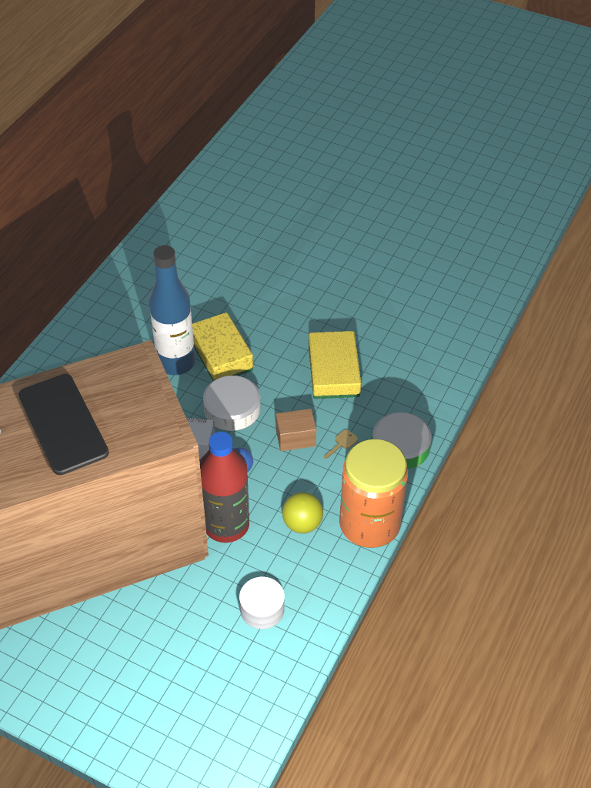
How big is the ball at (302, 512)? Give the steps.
Physical size ≈ 5.5 cm
Edge pixels: (302, 492), (302, 532)
Size in the image = 532 - 492 = 40 px
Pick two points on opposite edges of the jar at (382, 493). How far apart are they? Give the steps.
Physical size ≈ 8.2 cm
Edge pixels: (342, 491), (404, 495)
Size in the image = √((404 - 342)² + (495 - 491)²) = 62 px
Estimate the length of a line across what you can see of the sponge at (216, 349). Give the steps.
Physical size ≈ 7.0 cm
Edge pixels: (201, 358), (240, 336)
Size in the image = √((240 - 201)² + (358 - 336)²) = 45 px
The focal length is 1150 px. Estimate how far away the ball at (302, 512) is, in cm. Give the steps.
Distance = focal length × physical size / size in the image = 1150 × 5.5 / 40 = 158.1 cm
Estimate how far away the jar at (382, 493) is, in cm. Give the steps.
Distance = focal length × physical size / size in the image = 1150 × 8.2 / 62 = 152.1 cm
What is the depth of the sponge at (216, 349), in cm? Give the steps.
Distance = focal length × physical size / size in the image = 1150 × 7.0 / 45 = 178.9 cm
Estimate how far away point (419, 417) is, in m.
1.684
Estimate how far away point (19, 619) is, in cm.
149.6
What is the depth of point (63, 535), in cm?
139.6
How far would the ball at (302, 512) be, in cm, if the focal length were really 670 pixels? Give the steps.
Distance = focal length × physical size / size in the image = 670 × 5.5 / 40 = 92.1 cm
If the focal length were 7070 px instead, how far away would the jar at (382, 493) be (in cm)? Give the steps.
Distance = focal length × physical size / size in the image = 7070 × 8.2 / 62 = 935.1 cm
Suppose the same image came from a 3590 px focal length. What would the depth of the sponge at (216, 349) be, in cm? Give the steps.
Distance = focal length × physical size / size in the image = 3590 × 7.0 / 45 = 558.4 cm
